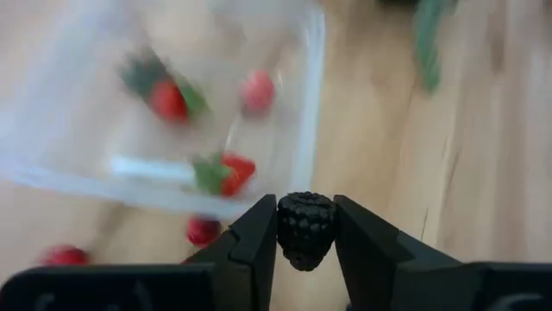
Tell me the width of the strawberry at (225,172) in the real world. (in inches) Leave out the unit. 1.9
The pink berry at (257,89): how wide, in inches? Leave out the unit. 1.3
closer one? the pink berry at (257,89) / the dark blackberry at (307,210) dark blackberry
